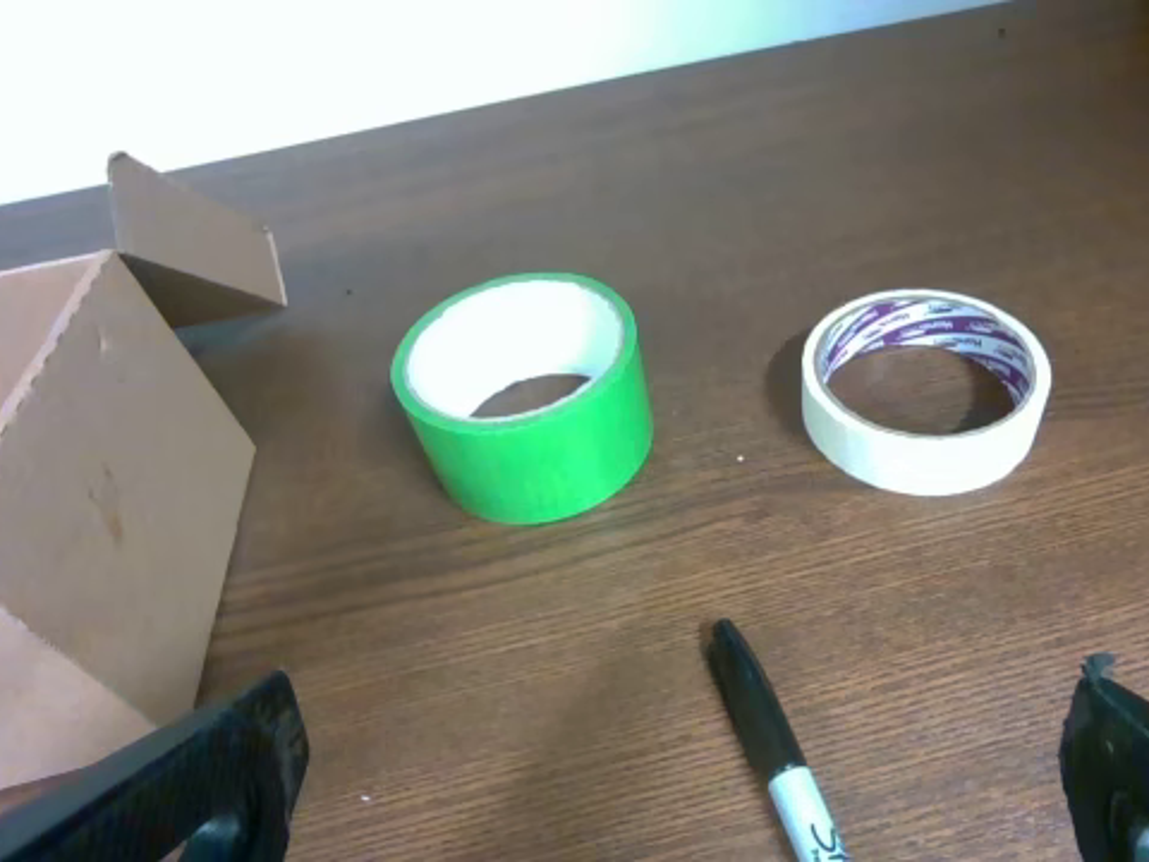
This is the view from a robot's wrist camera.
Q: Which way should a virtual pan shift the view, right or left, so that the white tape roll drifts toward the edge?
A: left
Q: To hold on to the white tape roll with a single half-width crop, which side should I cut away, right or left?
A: left
